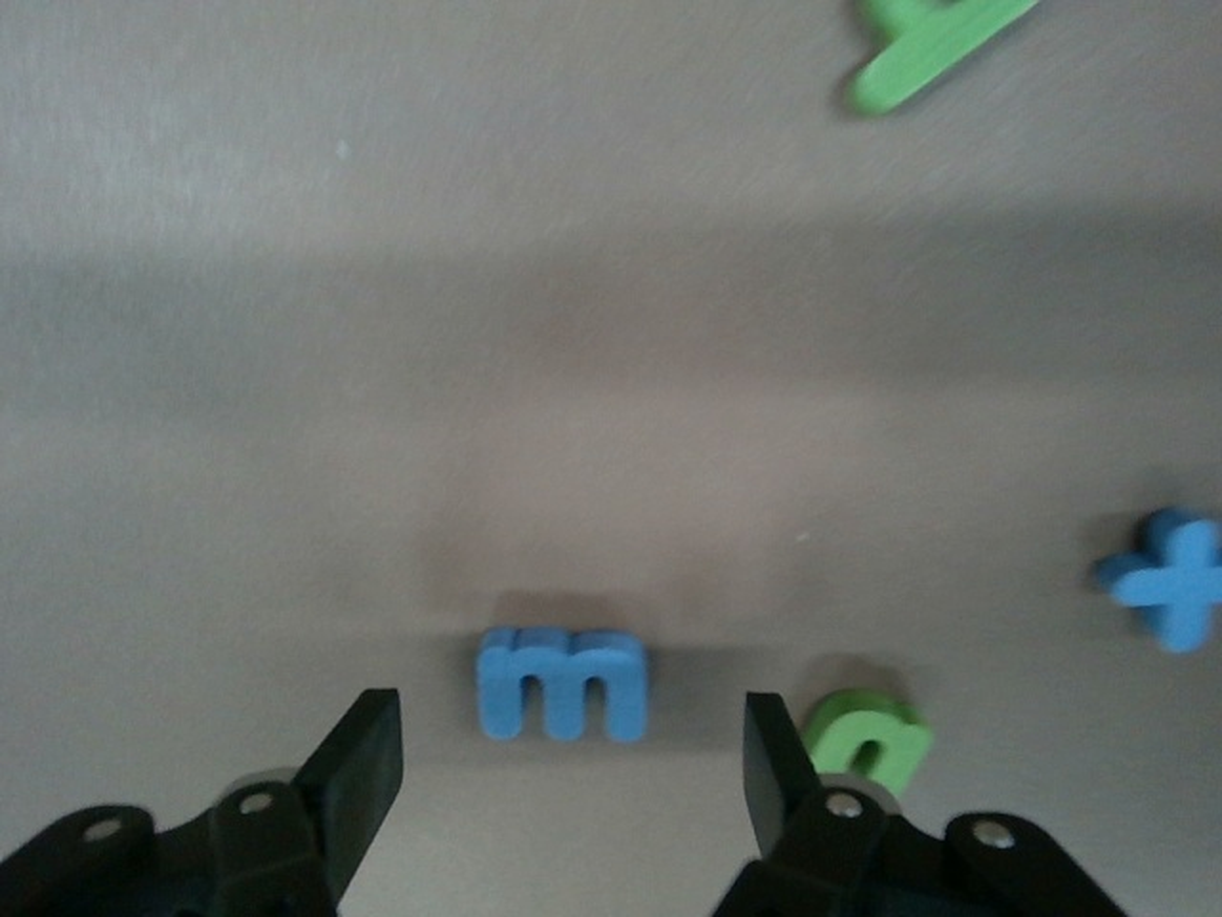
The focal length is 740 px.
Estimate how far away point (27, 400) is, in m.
0.148
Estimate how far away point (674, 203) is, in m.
0.134
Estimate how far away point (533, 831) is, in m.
0.181
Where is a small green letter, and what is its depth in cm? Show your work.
Pixel: (863, 734)
Opposite edges: (812, 715), (919, 765)
Apparent size = sqrt((919 - 812)^2 + (765 - 715)^2) = 118 px
Actual size: about 2.5 cm
Depth = focal length * actual size / apparent size = 740 * 2.5 / 118 = 15.7 cm
